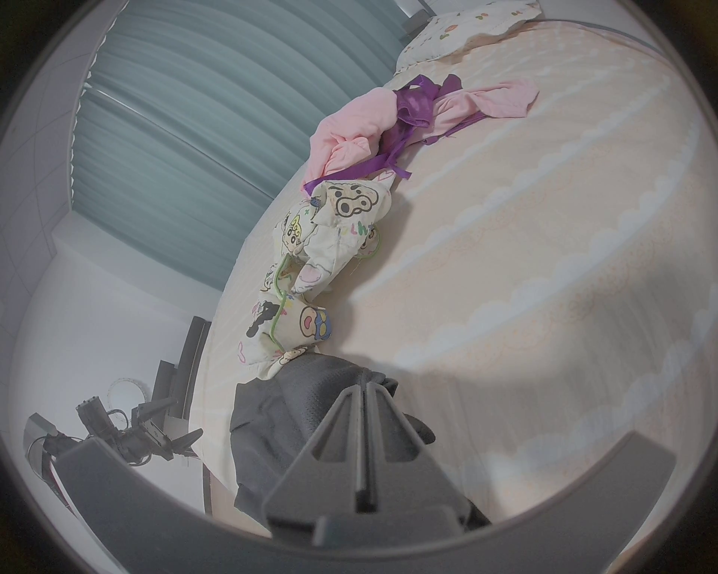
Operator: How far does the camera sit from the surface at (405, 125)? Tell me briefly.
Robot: The camera sees the surface at (405, 125) at a depth of 20.5 cm.
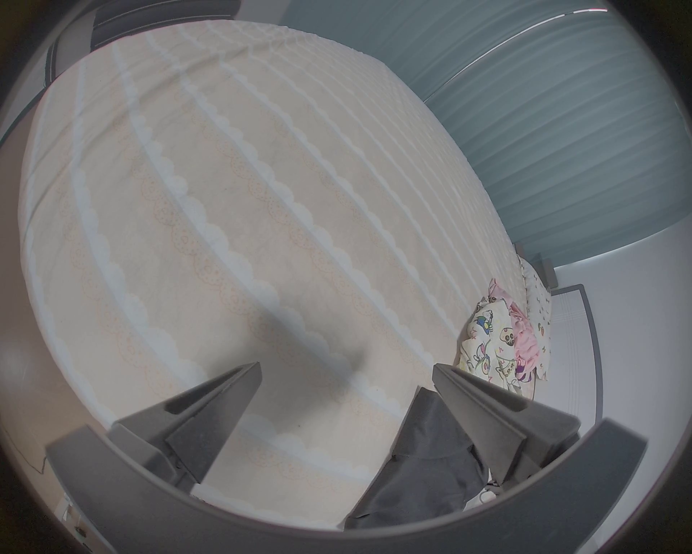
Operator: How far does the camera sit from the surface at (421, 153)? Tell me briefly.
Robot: The camera sees the surface at (421, 153) at a depth of 39.0 cm.
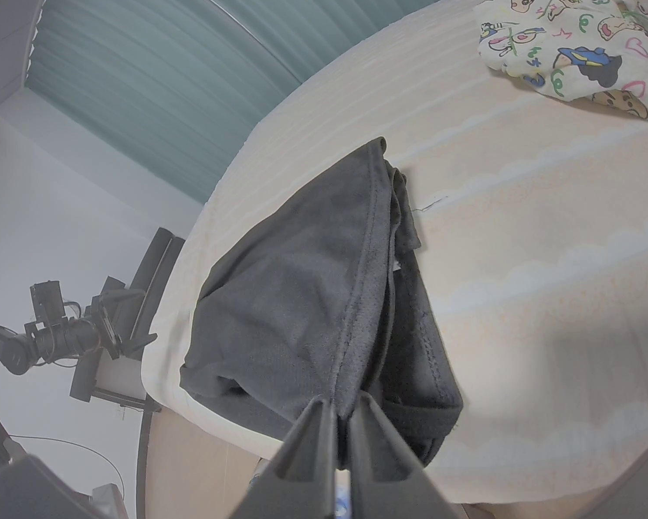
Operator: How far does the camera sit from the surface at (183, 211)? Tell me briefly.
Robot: The camera sees the surface at (183, 211) at a depth of 210.9 cm.
